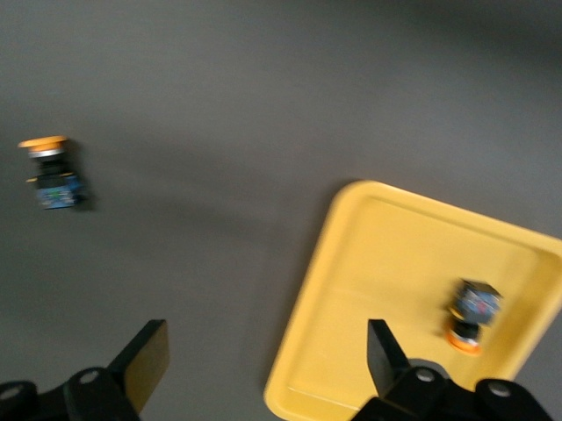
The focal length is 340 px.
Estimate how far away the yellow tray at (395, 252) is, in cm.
39.4
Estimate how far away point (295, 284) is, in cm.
41.3
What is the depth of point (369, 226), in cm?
38.2
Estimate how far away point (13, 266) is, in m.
0.440
